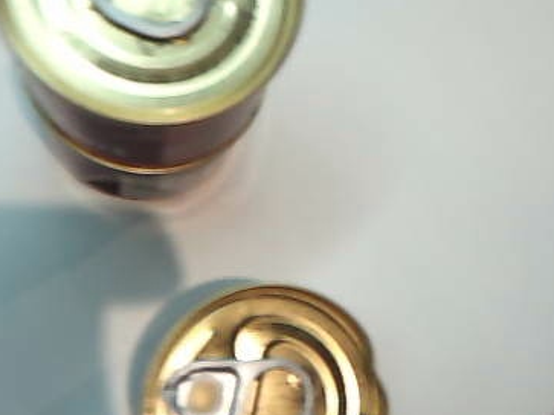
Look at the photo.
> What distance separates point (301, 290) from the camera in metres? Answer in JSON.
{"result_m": 0.151}
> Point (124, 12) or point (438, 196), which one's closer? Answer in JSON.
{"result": "point (124, 12)"}
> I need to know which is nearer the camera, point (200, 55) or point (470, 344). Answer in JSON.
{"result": "point (200, 55)"}
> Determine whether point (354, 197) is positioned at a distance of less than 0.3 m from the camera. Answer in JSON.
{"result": true}
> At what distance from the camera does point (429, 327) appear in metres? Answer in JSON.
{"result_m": 0.197}
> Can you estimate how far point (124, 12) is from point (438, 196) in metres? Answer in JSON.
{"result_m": 0.116}
